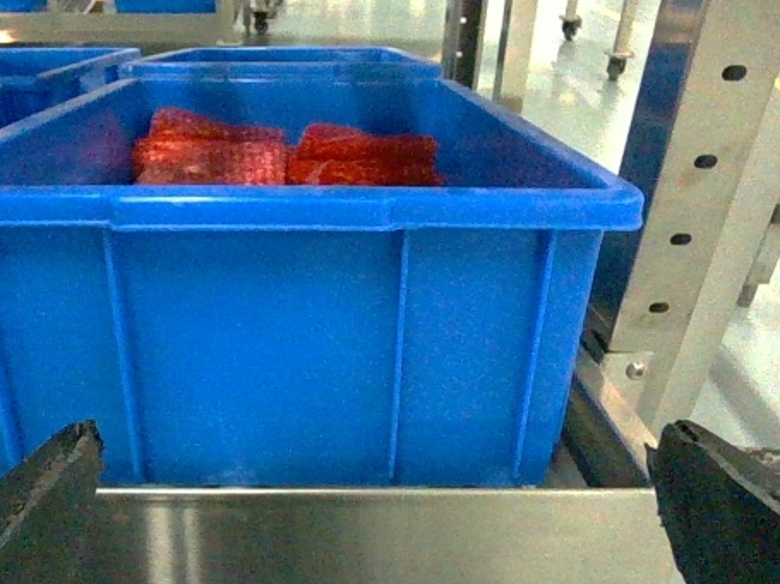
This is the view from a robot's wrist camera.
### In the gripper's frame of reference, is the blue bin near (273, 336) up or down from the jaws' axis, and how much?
down 11.6 cm

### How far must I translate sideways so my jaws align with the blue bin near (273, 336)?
left 3.0 cm

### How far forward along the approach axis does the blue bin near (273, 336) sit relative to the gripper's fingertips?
roughly 19.6 cm

